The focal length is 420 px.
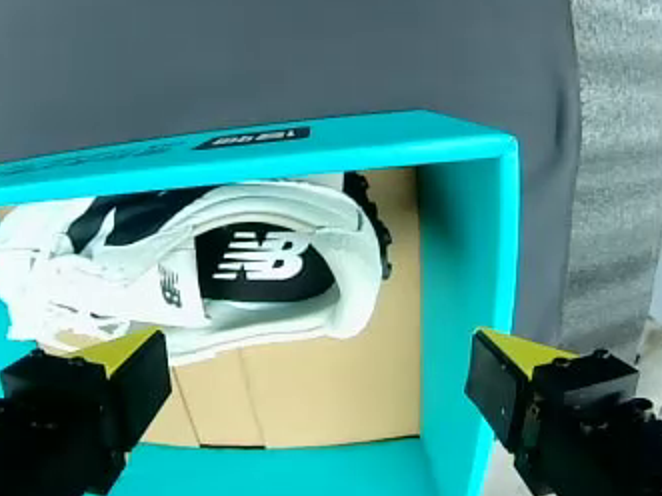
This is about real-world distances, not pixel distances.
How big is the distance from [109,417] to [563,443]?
0.087 metres

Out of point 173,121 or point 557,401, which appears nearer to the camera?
point 557,401

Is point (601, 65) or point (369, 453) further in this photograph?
point (369, 453)

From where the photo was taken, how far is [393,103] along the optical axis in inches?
10.58

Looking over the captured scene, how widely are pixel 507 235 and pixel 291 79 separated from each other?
0.580 ft

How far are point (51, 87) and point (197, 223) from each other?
189 mm

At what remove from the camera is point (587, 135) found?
285mm

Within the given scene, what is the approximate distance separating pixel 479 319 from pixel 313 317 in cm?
8.4

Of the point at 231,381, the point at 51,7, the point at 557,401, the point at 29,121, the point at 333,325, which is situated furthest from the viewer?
the point at 231,381

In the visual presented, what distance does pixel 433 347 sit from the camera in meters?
0.296

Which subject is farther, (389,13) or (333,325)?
(389,13)

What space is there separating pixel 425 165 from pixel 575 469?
0.228 metres

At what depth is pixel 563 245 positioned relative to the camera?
12.41 inches

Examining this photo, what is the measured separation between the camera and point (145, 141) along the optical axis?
0.271 m

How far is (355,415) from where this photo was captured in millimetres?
358

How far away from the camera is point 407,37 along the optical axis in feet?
0.828

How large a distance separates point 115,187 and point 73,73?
7.19 inches

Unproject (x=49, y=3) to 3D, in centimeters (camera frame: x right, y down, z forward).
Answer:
(-21.7, -17.6, 22.7)

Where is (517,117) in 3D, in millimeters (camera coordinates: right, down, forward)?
(136, -90, 275)

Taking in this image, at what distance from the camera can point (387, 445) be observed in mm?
366

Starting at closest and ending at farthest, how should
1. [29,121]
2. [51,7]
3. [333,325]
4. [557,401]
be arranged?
1. [557,401]
2. [333,325]
3. [51,7]
4. [29,121]

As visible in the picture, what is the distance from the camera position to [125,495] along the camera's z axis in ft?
1.008

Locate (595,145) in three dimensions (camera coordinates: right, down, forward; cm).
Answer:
(21.6, -7.5, 28.8)
